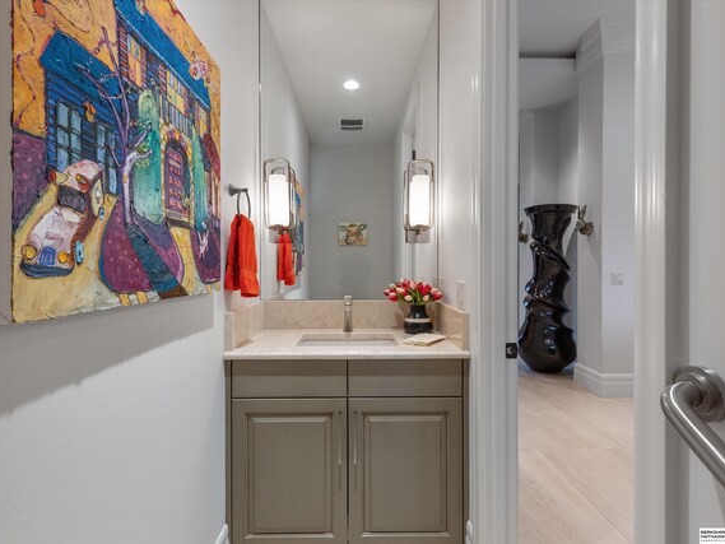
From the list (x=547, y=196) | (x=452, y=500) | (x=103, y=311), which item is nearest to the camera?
(x=103, y=311)

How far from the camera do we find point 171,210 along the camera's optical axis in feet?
3.81

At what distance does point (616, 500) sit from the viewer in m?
2.20

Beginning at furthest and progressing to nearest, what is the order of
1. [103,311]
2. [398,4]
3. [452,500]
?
[398,4]
[452,500]
[103,311]

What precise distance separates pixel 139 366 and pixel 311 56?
2.10 meters

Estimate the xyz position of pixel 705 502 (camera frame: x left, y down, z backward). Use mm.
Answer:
(-427, 288, -545)

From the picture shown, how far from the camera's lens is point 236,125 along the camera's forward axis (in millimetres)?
1887

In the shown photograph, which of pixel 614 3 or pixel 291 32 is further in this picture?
pixel 614 3

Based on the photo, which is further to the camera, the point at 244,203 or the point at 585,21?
the point at 585,21

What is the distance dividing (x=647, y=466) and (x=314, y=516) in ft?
4.93

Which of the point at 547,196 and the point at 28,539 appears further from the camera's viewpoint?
the point at 547,196

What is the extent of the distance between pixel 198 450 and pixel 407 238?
148 cm

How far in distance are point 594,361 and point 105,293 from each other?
409cm

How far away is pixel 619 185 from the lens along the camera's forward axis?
3.79 metres

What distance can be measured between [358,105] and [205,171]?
140cm

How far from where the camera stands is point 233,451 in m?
1.77

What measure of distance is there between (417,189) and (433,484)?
4.76 ft

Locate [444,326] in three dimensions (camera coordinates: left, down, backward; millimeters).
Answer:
(-408, 274, -2158)

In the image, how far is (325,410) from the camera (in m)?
1.79

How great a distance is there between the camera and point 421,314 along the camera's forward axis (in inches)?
87.1

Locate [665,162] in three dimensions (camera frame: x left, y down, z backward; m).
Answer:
(-0.41, -0.15, -0.59)

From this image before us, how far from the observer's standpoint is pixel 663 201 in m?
0.59

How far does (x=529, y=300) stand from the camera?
4.58m
